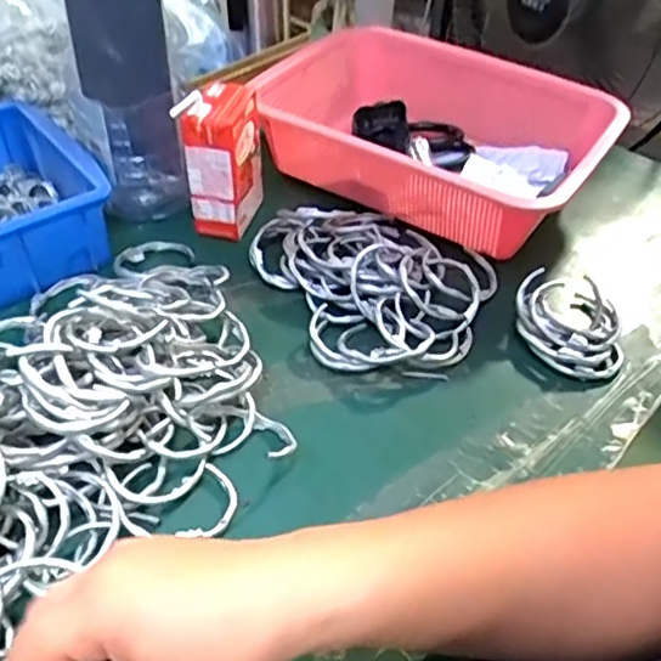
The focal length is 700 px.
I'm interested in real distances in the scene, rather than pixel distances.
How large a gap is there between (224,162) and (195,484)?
0.252m

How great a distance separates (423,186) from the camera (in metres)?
0.553

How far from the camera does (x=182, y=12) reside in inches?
29.17

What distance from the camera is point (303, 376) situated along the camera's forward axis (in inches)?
19.18

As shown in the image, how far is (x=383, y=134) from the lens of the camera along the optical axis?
65.9cm

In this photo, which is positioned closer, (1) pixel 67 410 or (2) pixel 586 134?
(1) pixel 67 410

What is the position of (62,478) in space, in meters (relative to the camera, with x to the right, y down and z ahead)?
(-0.148, 0.082, 0.387)

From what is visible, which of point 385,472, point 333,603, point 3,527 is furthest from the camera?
point 385,472

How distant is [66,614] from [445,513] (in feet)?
0.516

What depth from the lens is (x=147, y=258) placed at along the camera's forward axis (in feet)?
1.885

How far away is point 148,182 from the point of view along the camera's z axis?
609 mm

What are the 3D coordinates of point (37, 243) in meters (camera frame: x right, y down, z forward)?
(-0.212, -0.063, 0.505)

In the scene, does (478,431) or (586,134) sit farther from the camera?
(586,134)

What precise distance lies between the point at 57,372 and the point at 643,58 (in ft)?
2.275

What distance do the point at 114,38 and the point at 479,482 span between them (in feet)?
1.404

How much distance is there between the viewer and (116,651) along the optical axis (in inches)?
9.86

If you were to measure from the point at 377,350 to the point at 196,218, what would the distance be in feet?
0.671

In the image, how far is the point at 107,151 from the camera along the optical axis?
0.567 meters

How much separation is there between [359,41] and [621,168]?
0.285 meters

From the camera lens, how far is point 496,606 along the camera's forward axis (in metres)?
0.279

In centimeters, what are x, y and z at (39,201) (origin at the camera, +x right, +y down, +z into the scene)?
(-24.0, -10.7, 57.6)

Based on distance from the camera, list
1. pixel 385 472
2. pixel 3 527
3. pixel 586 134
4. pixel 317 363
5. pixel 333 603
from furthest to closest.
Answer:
pixel 586 134
pixel 317 363
pixel 385 472
pixel 3 527
pixel 333 603

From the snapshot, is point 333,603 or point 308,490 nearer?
point 333,603
